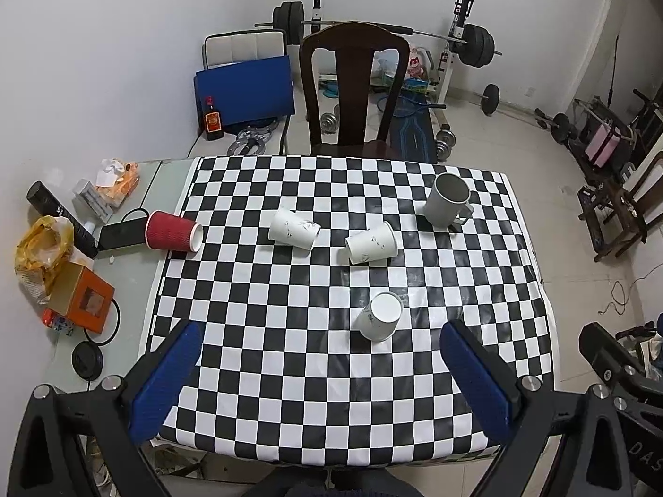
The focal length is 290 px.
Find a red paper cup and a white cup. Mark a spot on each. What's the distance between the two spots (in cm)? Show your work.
Red paper cup: at (168, 232), depth ≈ 54.8 cm
White cup: at (288, 228), depth ≈ 56.4 cm
Offset in the image plane ≈ 25.6 cm
Depth offset = 56.4 - 54.8 = 1.6 cm
Distance = √(offset in the image plane² + depth offset²) = √(25.6² + 1.6²) = 25.6 cm
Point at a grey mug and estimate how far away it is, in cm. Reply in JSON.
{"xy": [446, 207], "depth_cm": 57.1}
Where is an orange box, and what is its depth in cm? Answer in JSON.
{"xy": [81, 296], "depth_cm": 43.6}
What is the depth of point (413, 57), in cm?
167.6
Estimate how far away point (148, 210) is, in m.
0.666
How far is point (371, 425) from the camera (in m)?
0.422
